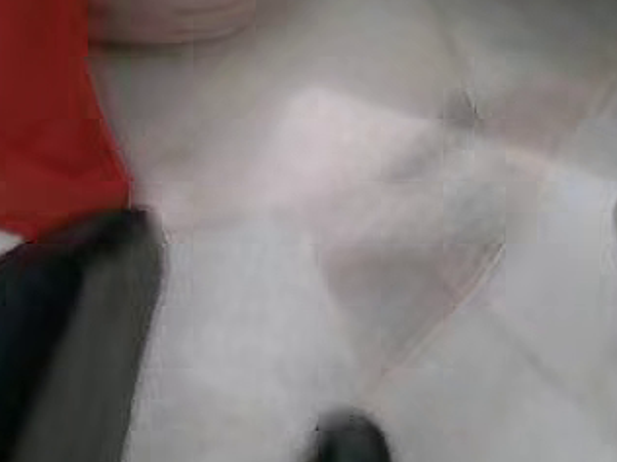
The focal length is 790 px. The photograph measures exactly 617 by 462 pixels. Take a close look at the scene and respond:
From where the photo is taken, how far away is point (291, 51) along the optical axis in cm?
68.4

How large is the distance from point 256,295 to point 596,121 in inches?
12.67

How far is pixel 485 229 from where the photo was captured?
639 millimetres

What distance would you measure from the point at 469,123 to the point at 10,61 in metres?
0.372

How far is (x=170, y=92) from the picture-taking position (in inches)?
26.94

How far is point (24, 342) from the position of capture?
65mm

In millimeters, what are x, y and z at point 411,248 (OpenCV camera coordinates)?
(84, 15, 643)

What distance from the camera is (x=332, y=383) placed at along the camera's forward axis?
64.2 centimetres

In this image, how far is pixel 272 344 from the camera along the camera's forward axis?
650mm

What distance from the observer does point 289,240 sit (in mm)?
654

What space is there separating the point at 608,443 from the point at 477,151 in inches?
9.96

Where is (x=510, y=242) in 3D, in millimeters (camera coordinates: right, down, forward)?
(164, 10, 636)

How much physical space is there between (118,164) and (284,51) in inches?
6.94

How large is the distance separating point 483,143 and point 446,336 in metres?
0.163

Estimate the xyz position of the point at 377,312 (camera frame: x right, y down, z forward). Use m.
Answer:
(0.056, 0.067, 0.642)

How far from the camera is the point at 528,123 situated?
0.657m

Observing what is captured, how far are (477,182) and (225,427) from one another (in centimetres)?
28.9

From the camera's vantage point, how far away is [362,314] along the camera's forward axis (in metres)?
0.643
